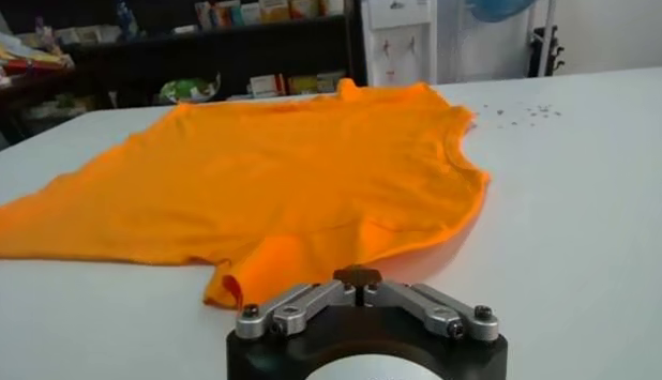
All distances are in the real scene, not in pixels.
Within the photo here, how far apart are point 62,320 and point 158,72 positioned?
7.146ft

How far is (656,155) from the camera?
335 mm

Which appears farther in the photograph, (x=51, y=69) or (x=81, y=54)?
(x=81, y=54)

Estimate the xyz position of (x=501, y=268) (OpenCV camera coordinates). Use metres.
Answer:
(0.122, 0.056, 0.246)

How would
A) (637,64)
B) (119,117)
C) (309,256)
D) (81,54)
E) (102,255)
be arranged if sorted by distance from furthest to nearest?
(81,54) > (637,64) > (119,117) > (102,255) > (309,256)

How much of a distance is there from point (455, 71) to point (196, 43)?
142.5 cm

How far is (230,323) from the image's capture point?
24.1cm

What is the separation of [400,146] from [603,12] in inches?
70.11

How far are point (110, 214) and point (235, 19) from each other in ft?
5.561

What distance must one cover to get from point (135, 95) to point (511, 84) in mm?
2186

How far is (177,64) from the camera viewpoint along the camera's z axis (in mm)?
2061

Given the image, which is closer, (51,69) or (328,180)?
(328,180)

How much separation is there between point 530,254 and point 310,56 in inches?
71.79

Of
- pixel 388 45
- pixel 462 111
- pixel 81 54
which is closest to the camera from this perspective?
pixel 462 111

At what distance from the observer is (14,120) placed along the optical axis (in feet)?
7.613

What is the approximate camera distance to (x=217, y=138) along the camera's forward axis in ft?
1.799

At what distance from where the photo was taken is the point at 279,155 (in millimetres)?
460

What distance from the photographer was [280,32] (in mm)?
1853

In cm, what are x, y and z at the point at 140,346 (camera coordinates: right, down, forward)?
(-12.8, 10.5, 23.7)

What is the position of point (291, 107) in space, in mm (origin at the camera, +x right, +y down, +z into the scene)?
(-68, -143, 610)

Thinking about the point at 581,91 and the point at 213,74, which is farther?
the point at 213,74

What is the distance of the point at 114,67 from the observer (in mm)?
2152

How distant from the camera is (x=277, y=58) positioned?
1929 millimetres
